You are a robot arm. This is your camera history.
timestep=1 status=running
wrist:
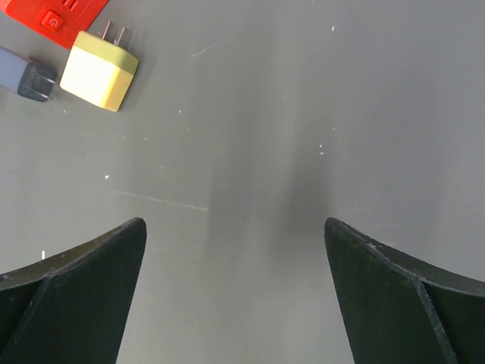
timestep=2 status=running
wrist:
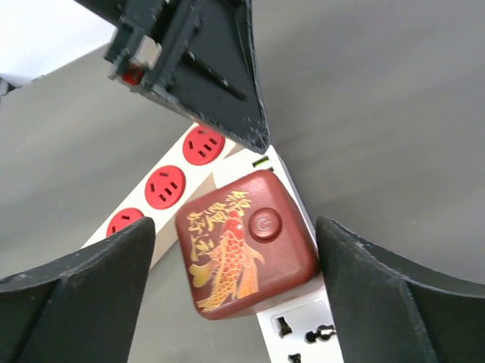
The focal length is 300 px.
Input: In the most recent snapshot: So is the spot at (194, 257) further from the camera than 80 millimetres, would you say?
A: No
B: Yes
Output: B: Yes
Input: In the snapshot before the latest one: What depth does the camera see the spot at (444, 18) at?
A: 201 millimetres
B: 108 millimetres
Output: A: 201 millimetres
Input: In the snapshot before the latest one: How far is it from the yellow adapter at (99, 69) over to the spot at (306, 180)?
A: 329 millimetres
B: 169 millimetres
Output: B: 169 millimetres
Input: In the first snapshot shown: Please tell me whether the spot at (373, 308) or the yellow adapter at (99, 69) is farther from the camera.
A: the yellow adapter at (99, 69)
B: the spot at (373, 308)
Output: A: the yellow adapter at (99, 69)
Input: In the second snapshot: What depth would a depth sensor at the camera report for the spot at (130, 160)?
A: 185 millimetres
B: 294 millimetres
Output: B: 294 millimetres
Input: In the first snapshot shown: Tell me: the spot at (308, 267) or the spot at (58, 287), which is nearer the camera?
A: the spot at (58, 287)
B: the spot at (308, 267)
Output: A: the spot at (58, 287)
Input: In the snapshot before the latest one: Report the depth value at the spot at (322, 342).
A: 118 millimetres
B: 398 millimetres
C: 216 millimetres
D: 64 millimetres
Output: C: 216 millimetres
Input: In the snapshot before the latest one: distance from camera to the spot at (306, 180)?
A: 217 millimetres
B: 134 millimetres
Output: A: 217 millimetres
